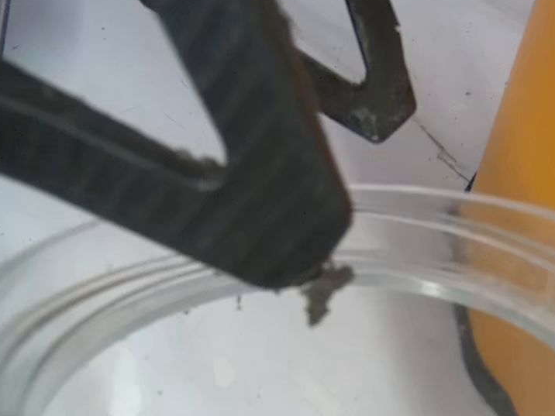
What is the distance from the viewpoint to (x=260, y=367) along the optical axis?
0.249 m

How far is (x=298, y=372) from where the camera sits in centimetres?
24.5

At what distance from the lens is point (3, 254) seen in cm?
30.6

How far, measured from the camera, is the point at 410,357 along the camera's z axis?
9.53 inches

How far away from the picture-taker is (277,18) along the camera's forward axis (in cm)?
6.7

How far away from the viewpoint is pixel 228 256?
0.071m

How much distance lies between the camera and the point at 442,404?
228 millimetres
